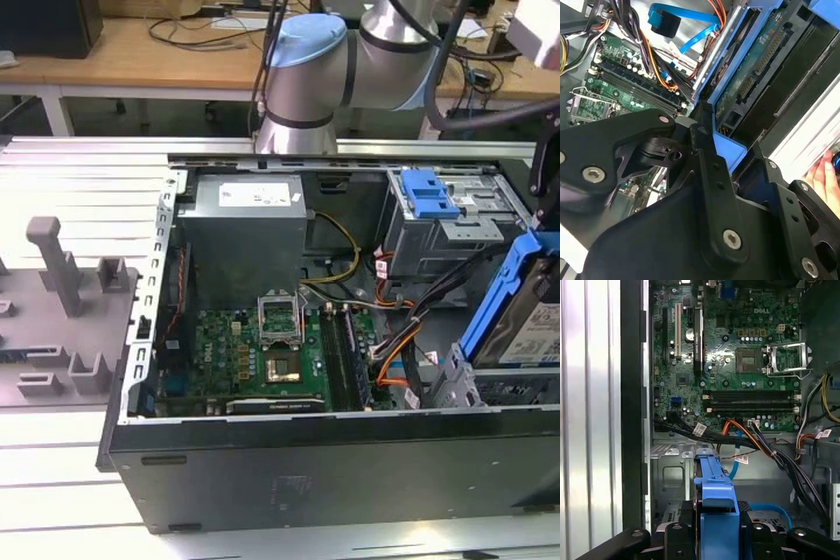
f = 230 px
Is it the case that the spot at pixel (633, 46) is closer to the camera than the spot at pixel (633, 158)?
no

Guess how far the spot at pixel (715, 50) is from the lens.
That's 219 mm.

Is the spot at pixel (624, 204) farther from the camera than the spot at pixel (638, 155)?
yes

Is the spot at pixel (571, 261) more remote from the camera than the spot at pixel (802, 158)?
no

